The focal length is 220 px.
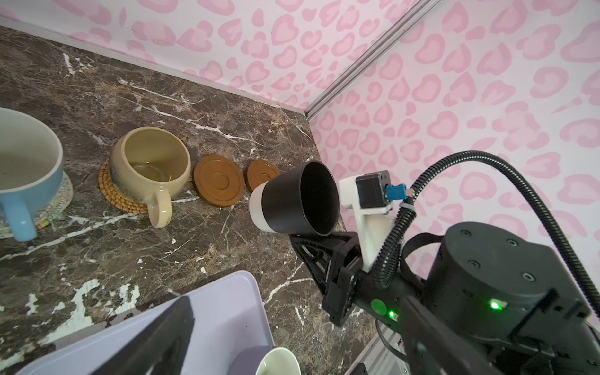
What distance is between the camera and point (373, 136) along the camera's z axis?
72.5 cm

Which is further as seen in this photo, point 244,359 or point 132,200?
point 244,359

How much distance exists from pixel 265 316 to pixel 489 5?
813 mm

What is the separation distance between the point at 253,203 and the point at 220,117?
1.038 feet

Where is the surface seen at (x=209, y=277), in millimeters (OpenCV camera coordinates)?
(-159, 147, 377)

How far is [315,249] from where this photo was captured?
28.2 cm

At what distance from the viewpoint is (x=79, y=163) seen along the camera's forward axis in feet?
1.02

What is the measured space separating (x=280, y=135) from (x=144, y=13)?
1.275 feet

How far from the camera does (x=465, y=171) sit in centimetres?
57.3

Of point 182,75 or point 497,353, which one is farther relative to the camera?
point 182,75

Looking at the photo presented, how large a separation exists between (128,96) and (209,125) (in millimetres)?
153

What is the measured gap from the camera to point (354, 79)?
74.4cm

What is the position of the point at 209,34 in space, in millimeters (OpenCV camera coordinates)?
(-200, -316, 467)

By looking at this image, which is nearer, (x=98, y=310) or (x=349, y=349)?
(x=98, y=310)

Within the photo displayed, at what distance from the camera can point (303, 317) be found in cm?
47.8

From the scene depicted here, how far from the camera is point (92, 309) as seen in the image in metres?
0.27

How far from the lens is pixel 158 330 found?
7.2 cm

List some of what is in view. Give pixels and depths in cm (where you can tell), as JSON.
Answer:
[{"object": "cream mug", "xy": [150, 163], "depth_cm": 36.4}, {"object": "rattan coaster", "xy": [110, 192], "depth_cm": 32.0}, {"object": "woven coaster", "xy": [60, 199]}, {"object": "blue mug", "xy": [23, 179]}, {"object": "black mug", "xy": [295, 200], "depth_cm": 24.1}, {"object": "tray", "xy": [227, 313], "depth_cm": 37.1}]
